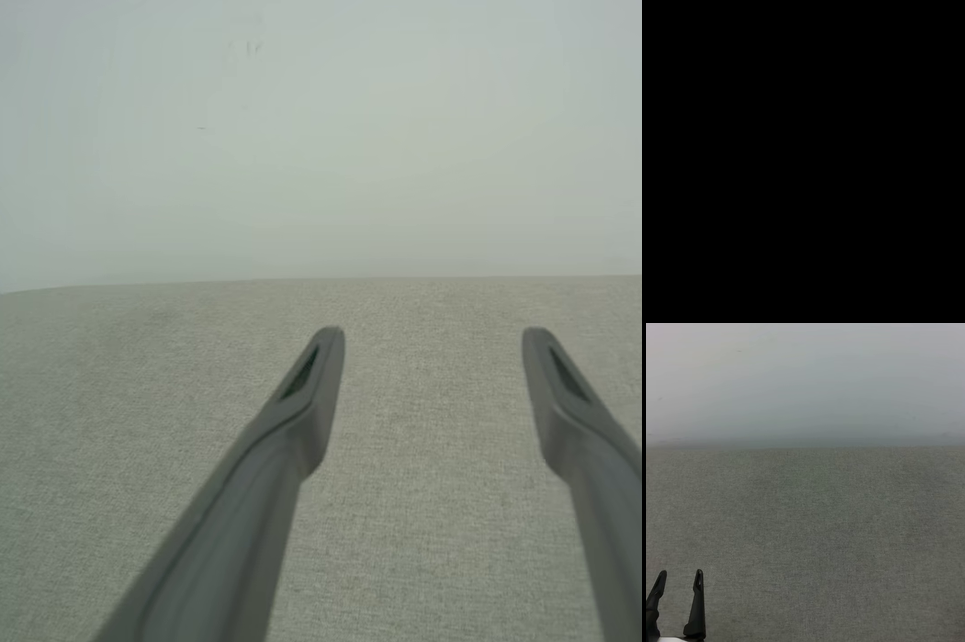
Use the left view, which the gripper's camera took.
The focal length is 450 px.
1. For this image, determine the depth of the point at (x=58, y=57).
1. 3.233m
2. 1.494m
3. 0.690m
3
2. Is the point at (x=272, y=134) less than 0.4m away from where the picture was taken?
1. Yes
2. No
2
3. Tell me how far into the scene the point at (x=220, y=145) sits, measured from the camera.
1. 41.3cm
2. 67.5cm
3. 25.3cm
2
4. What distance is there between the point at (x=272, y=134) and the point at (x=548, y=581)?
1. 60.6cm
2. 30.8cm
1
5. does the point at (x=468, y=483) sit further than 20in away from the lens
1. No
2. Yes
1
